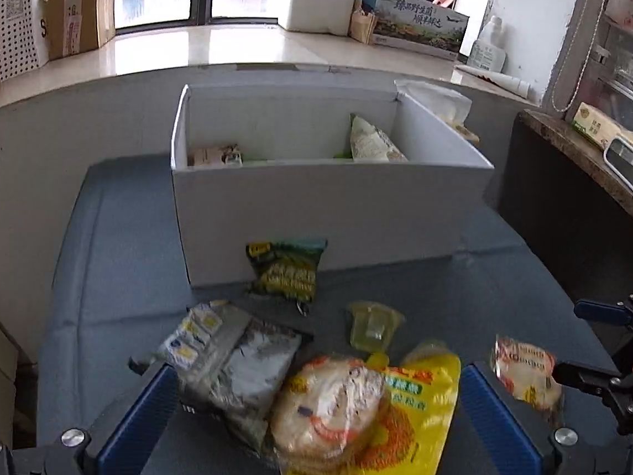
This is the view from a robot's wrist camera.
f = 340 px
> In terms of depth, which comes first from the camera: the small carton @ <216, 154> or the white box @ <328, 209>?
white box
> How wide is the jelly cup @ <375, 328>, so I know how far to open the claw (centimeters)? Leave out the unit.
3.8
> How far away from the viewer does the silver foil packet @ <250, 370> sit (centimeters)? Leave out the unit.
21.0
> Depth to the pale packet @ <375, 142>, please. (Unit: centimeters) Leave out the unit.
39.4
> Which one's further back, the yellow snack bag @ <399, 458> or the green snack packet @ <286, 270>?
green snack packet
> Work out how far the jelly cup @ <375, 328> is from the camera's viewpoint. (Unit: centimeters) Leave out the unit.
25.8
